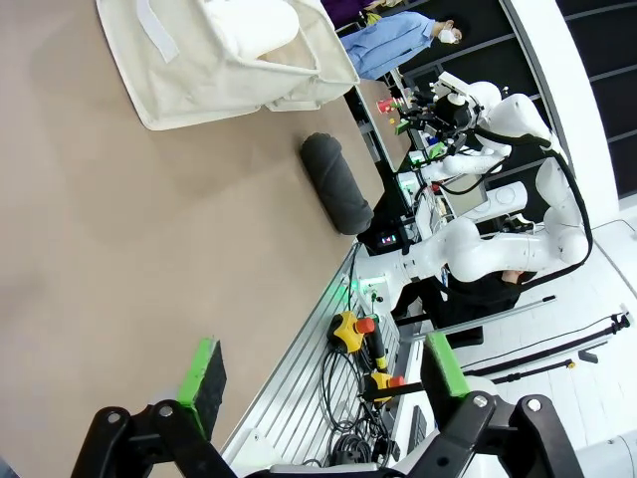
true length of the dark grey towel:
21 cm.
width (the dark grey towel):
8 cm.
distance from camera to the dark grey towel:
69 cm.
